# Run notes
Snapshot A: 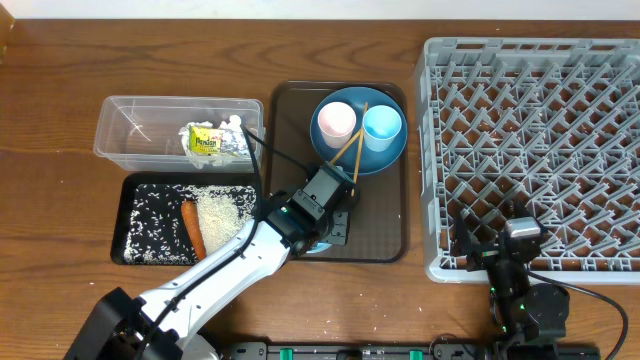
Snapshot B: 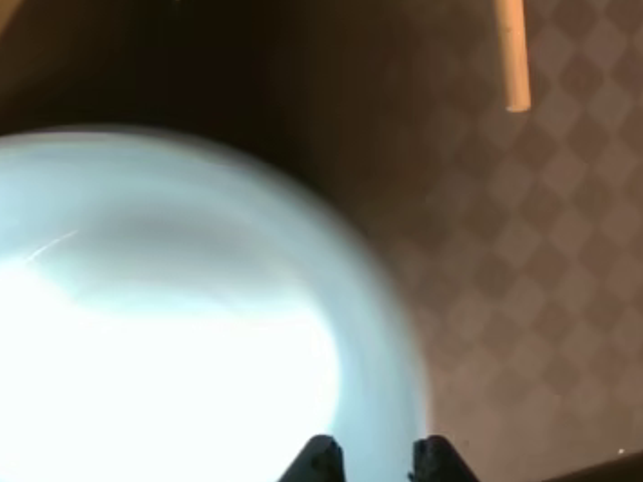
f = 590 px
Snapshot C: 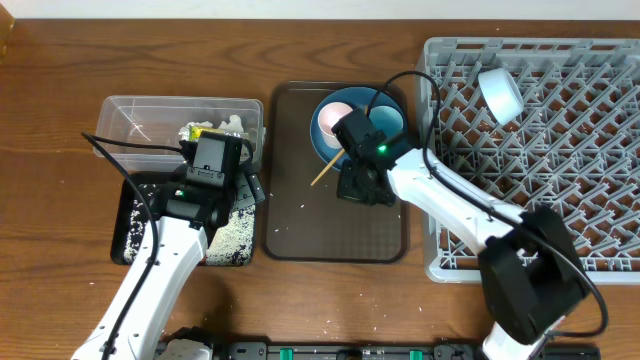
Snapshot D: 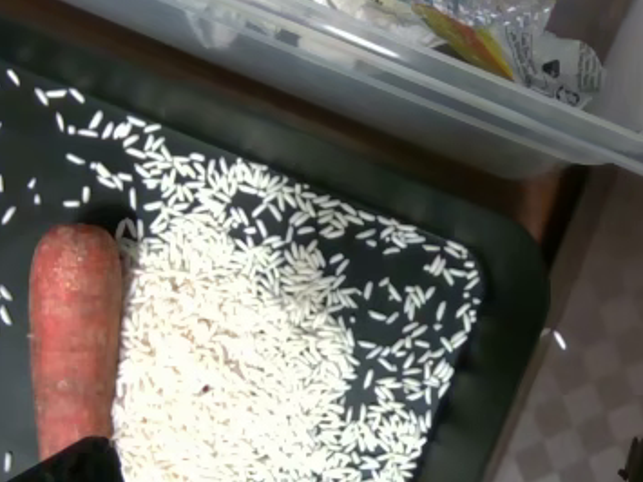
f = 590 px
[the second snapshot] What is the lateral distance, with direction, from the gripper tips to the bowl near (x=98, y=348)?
Left 6.4 cm.
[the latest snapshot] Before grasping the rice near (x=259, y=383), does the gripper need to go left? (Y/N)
Y.
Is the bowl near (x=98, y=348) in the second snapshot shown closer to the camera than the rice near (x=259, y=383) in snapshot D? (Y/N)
Y.
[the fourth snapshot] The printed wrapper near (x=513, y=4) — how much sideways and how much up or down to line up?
Right 4.7 cm, then up 6.2 cm.
